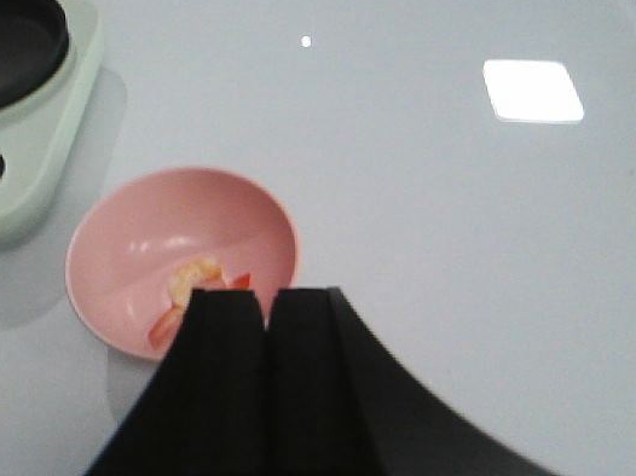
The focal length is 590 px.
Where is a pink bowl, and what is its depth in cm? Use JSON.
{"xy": [168, 219], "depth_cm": 39.9}
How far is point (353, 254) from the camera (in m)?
0.417
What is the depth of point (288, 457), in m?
0.077
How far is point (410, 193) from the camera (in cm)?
45.3
